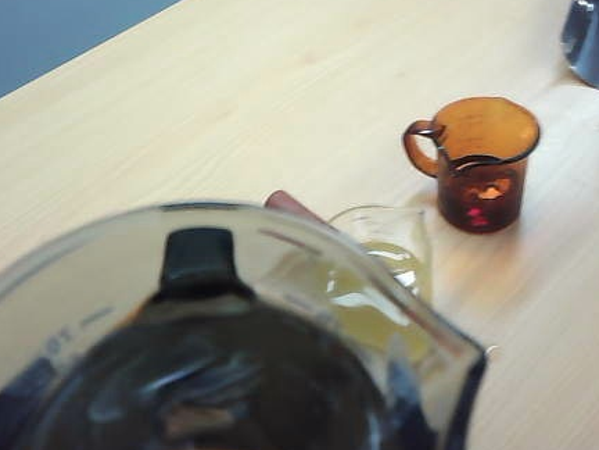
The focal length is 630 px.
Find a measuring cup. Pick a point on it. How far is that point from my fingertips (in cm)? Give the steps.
Where the fingertips would meet: at (210, 389), depth ~ 9.5 cm
Measuring cup: at (484, 138), depth ~ 35.9 cm
Ahead = object depth - fingertip depth = 35.9 - 9.5 = 26.4 cm
Right of the fingertips ~ 13.0 cm
Down from the fingertips ~ -3.7 cm
Straight-line distance = sqrt(ahead**2 + right**2 + down**2) = sqrt(26.4**2 + 13.0**2 + (-3.7)**2) = 29.7 cm
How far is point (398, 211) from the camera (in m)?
0.40
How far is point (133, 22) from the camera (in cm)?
184.8
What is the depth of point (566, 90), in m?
0.46
